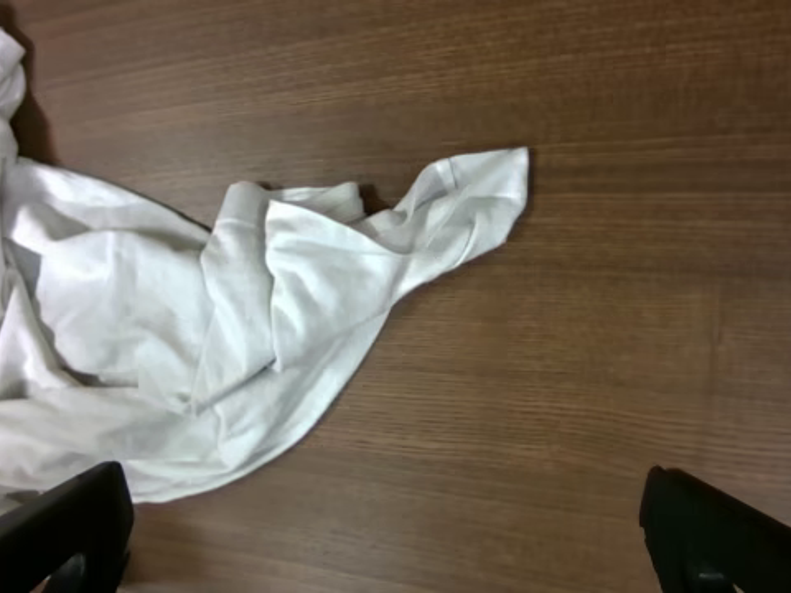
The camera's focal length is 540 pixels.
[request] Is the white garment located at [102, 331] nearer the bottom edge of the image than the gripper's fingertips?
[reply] No.
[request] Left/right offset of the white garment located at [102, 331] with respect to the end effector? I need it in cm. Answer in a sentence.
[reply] To line the gripper up with the white garment located at [102, 331], it needs to move 20.7 centimeters to the left.
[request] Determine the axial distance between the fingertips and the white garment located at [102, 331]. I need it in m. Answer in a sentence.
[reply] To be level with the white garment located at [102, 331], the gripper must still advance 0.254 meters.
